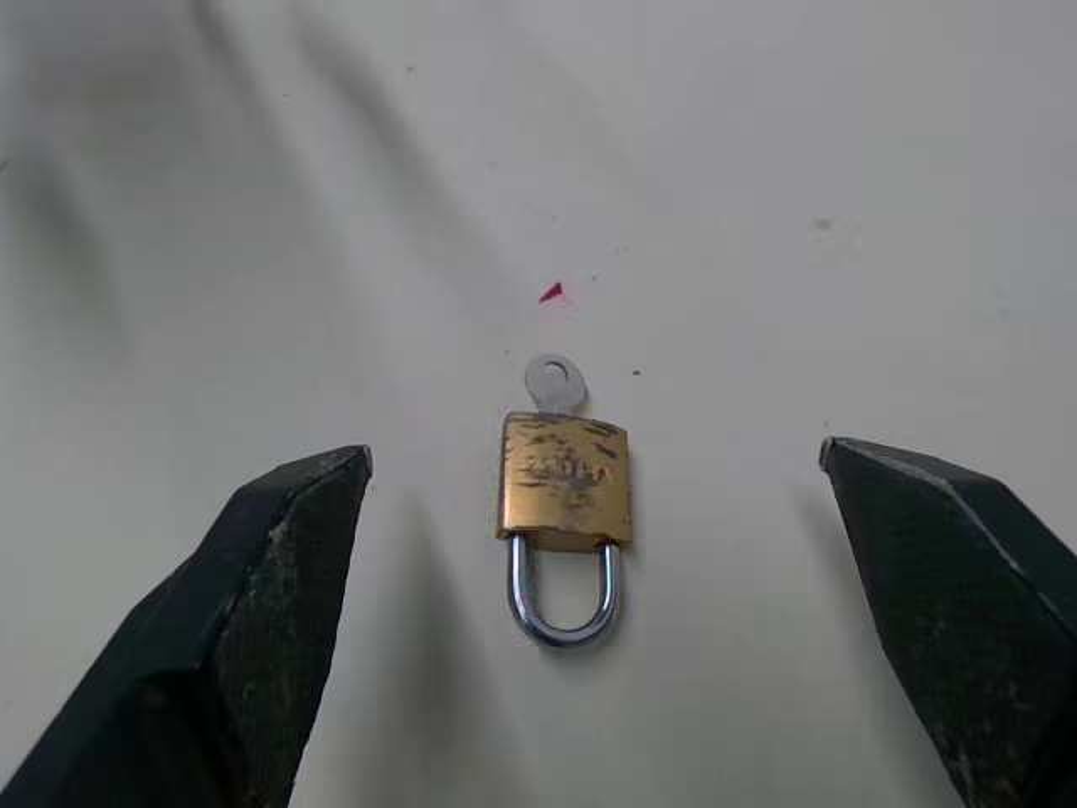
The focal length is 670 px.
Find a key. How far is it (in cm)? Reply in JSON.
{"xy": [552, 381], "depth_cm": 14.7}
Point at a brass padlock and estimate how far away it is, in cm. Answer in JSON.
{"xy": [566, 480], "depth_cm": 12.7}
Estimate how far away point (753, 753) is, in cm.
11.0
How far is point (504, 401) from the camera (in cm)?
14.5
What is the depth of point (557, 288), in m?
0.161
